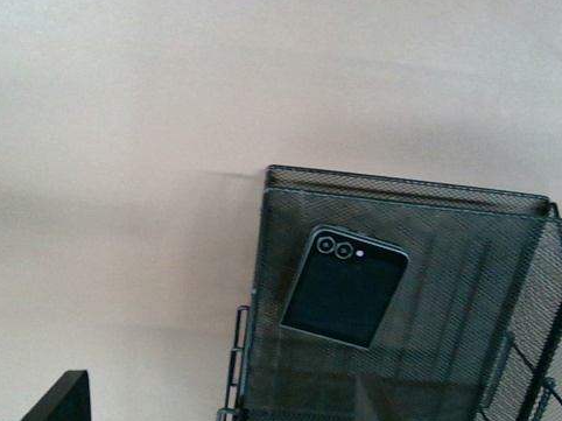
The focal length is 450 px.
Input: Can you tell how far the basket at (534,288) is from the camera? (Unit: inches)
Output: 15.7 inches from the camera.
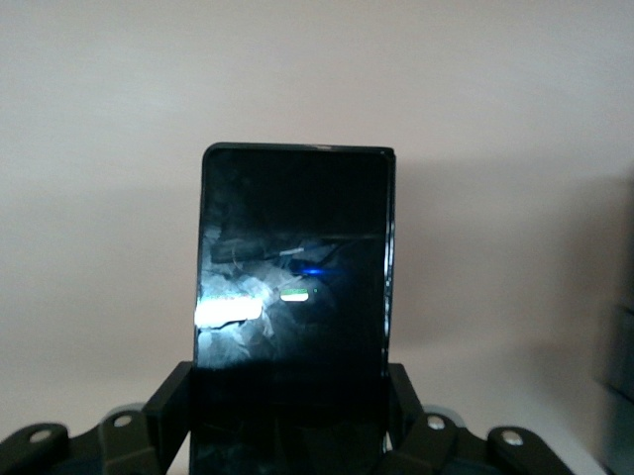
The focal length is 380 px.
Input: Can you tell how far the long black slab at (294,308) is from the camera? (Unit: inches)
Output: 5.6 inches from the camera.
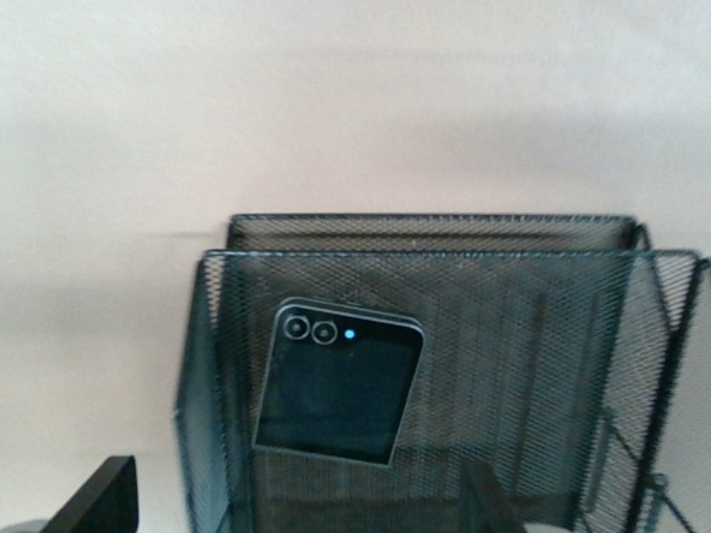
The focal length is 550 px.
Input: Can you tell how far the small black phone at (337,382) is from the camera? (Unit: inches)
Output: 10.5 inches from the camera.
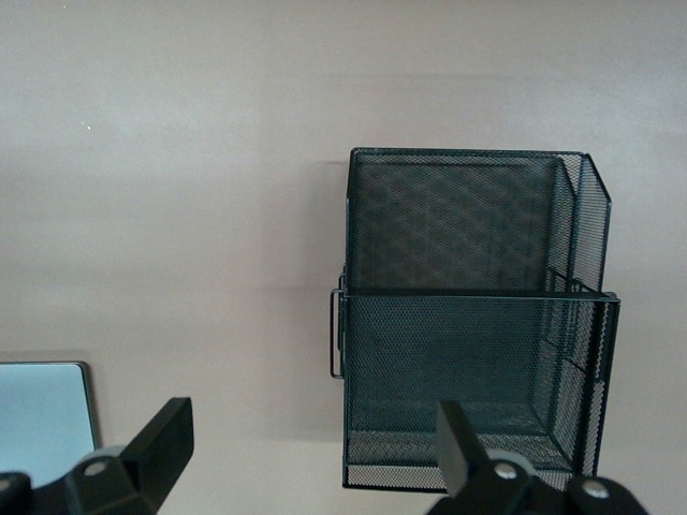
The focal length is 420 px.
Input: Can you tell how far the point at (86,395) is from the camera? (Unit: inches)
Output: 22.2 inches from the camera.
